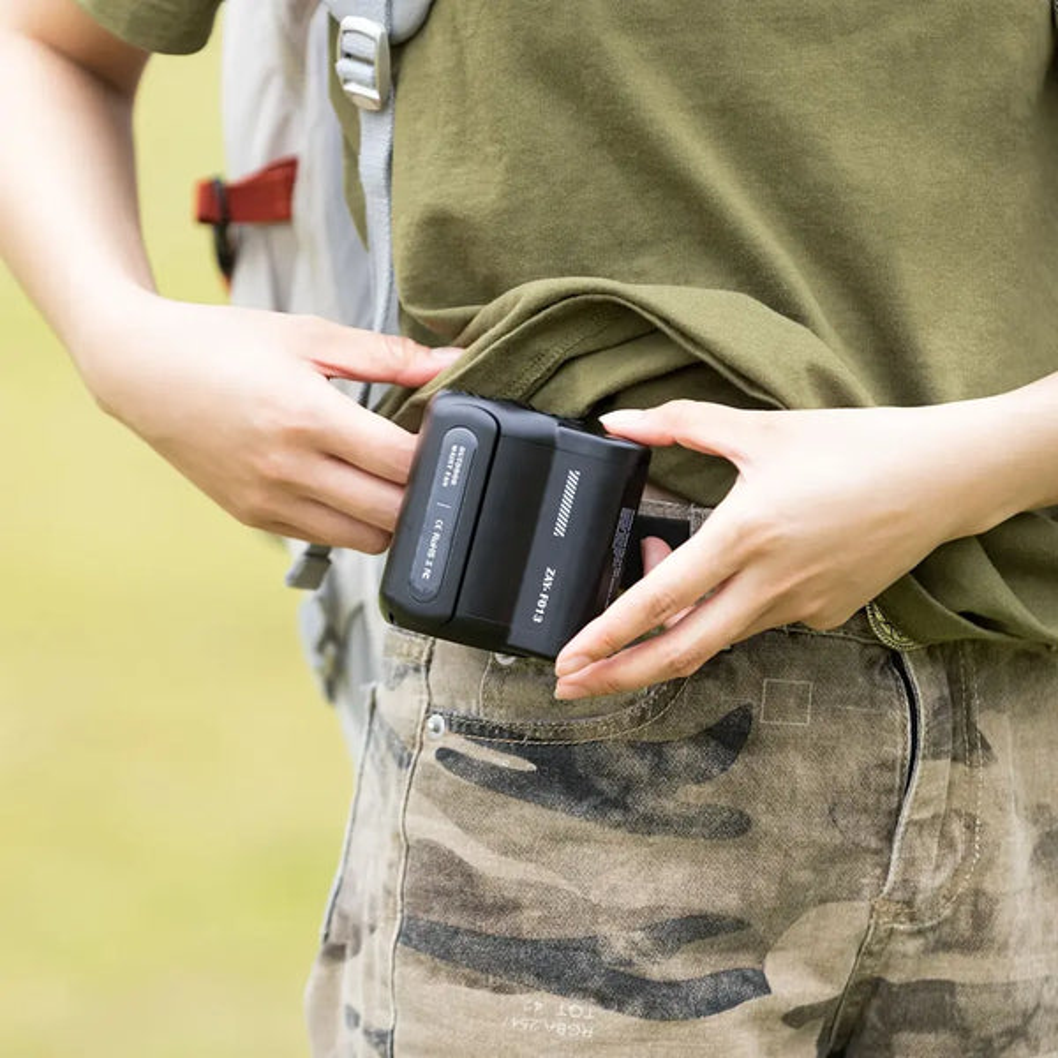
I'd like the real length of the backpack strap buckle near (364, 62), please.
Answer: Roughly 3.5 cm
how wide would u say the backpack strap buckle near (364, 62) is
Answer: Roughly 1.9 cm
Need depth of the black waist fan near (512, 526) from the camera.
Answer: Roughly 96.2 cm
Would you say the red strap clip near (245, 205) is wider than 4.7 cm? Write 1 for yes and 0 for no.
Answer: 0
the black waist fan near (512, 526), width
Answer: Roughly 8.3 cm
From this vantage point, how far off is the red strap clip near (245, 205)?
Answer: Roughly 120.0 cm
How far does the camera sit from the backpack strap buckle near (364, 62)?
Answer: Roughly 100.8 cm
